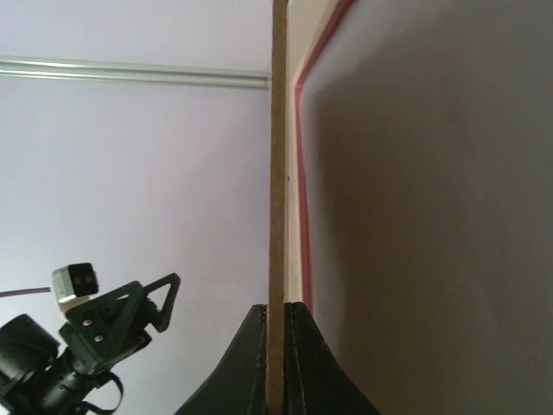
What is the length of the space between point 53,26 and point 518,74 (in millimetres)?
636

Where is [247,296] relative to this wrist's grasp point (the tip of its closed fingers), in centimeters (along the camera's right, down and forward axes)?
(-6.3, 16.0, 63.0)

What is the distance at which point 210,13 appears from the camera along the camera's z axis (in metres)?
0.503

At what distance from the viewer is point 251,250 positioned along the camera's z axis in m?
0.730

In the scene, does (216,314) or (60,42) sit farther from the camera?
(216,314)

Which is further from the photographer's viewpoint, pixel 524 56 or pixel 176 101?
pixel 176 101

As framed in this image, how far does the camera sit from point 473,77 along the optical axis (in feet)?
0.474

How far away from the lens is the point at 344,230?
0.291 metres

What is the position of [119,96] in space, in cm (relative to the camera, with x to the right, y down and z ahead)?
(-32.0, -22.3, 68.5)

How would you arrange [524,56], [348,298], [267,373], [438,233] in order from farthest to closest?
[348,298] → [438,233] → [524,56] → [267,373]

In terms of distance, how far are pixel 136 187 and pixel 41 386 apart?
15.44 inches

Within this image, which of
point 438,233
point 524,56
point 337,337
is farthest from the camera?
point 337,337

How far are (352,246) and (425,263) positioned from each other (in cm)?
9.5

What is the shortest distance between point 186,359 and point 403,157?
0.666m

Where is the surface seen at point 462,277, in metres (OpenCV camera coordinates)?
(0.085, 0.033, 0.153)

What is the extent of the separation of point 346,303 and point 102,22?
54.2 centimetres

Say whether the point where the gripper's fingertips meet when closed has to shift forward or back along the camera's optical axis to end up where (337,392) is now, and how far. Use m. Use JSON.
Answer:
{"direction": "back", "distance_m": 0.041}

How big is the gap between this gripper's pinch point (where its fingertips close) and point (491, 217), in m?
0.100

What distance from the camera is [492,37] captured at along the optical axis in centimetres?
13.3

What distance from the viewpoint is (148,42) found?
1.912ft

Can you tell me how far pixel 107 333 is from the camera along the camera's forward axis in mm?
348

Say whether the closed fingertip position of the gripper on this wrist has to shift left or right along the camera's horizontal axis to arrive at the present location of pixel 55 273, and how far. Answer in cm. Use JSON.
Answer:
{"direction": "left", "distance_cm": 26.0}

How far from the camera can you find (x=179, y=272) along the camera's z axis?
0.702 metres

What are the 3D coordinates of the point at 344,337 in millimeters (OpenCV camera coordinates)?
(59, 115, 295)

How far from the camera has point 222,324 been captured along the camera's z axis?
2.349 ft

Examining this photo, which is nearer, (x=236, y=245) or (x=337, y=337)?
(x=337, y=337)

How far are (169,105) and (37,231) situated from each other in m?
0.359
